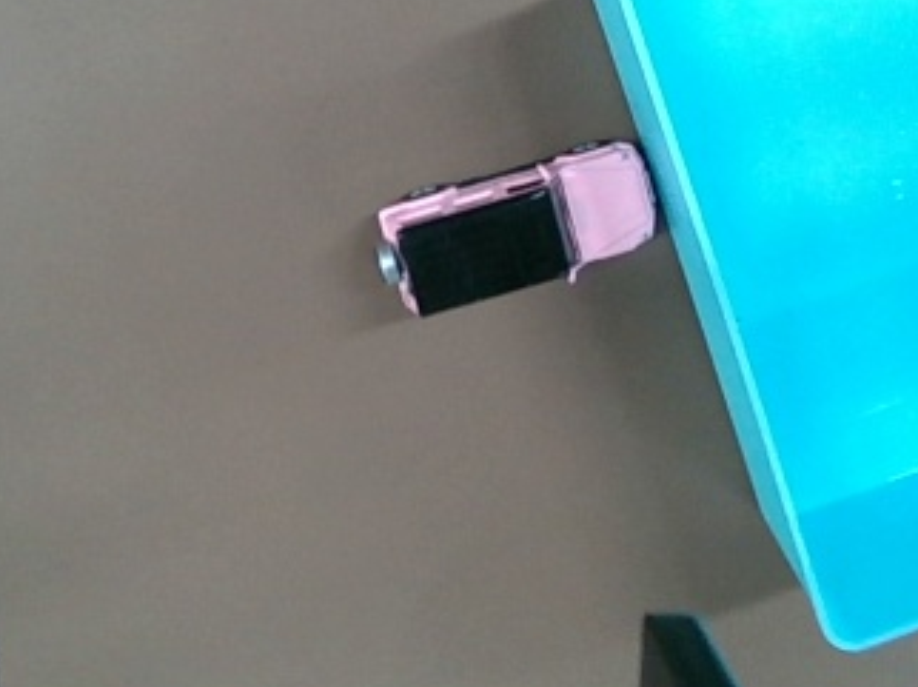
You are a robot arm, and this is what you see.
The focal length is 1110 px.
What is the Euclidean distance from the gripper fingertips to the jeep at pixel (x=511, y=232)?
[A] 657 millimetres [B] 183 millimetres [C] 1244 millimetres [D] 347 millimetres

D

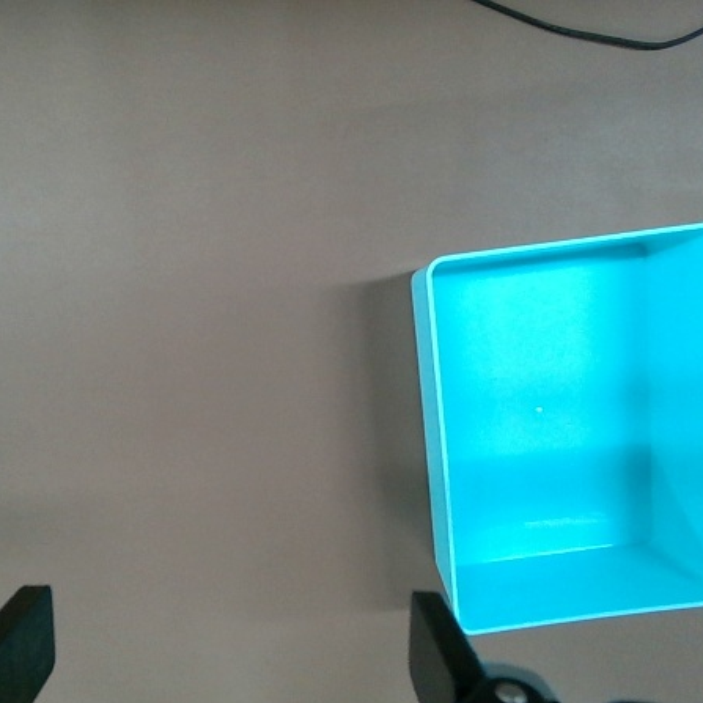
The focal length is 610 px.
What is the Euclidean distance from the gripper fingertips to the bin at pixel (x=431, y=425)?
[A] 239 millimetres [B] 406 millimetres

B

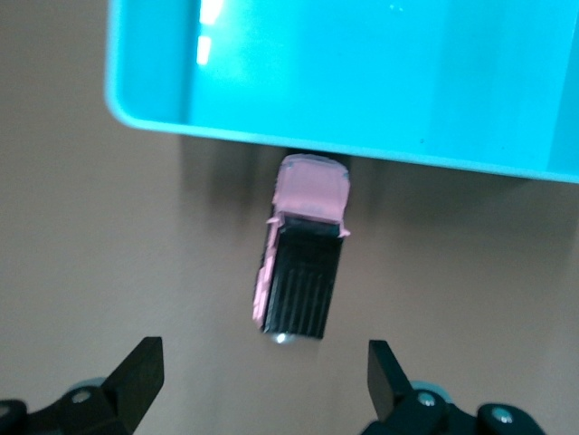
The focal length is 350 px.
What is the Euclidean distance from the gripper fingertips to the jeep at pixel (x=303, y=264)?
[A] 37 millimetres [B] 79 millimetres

B

